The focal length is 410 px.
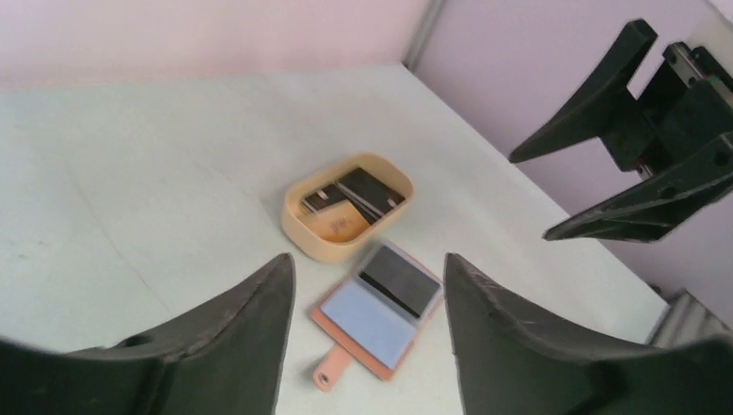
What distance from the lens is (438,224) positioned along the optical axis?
58.7 centimetres

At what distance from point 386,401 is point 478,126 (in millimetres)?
661

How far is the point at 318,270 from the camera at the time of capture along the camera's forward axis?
0.461 metres

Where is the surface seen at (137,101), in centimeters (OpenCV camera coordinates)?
(-30.8, -14.3, 54.8)

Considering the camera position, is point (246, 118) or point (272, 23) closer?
point (246, 118)

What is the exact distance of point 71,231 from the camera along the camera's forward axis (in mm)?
395

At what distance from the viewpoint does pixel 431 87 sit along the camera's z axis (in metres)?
0.947

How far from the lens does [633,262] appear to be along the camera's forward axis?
0.740m

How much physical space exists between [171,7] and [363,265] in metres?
0.422

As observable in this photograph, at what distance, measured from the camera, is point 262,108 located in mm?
632

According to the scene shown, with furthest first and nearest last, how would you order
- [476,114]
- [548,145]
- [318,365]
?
1. [476,114]
2. [318,365]
3. [548,145]

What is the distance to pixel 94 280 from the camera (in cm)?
37.1

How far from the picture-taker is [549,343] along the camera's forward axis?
0.221 feet

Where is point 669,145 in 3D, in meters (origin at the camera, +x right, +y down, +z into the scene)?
(0.198, -0.041, 0.259)

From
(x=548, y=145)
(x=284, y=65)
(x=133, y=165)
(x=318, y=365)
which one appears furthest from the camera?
(x=284, y=65)

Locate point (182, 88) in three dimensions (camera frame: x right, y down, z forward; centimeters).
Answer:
(-27.0, -17.4, 59.6)

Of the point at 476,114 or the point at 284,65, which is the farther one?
the point at 476,114

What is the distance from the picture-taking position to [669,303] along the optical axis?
0.675 meters

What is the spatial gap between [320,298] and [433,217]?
23.0cm

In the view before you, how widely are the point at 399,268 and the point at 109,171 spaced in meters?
0.346

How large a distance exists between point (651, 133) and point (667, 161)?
0.074ft

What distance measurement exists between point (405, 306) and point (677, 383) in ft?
1.378

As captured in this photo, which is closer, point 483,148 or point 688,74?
point 688,74
